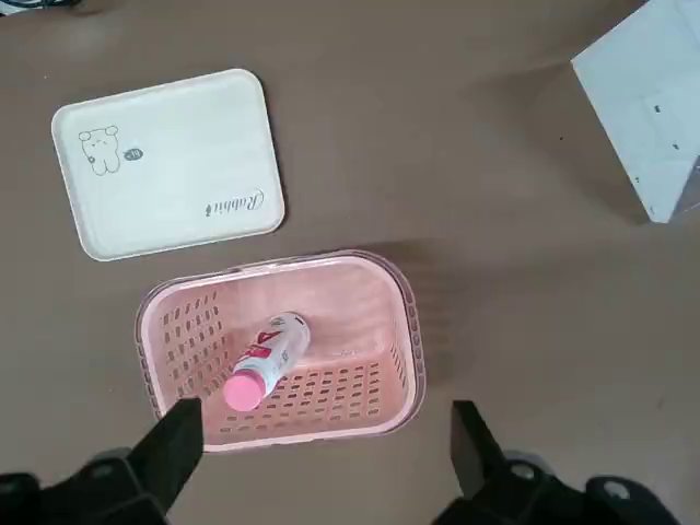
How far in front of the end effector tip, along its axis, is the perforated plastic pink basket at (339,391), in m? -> Approx. 0.370m
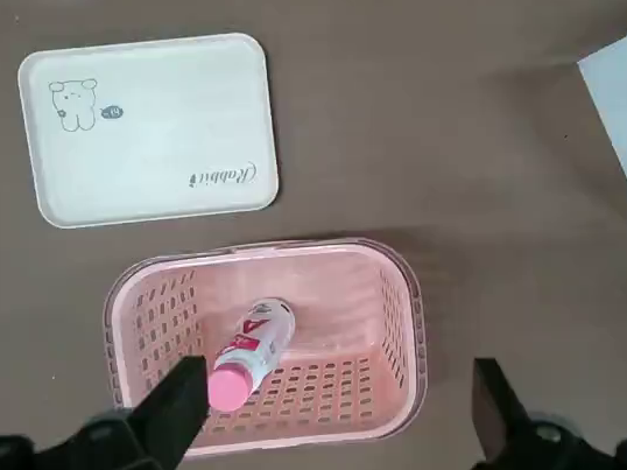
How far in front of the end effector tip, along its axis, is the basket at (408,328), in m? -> Approx. 0.261m
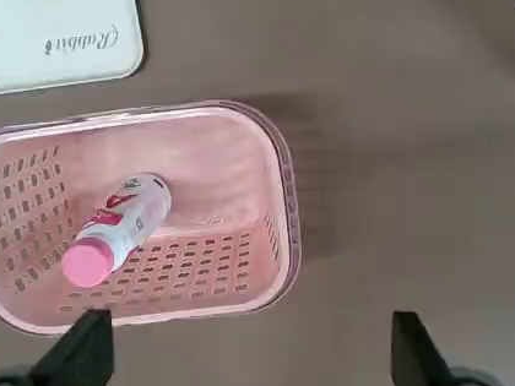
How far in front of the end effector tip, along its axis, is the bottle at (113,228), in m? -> Approx. 0.264m
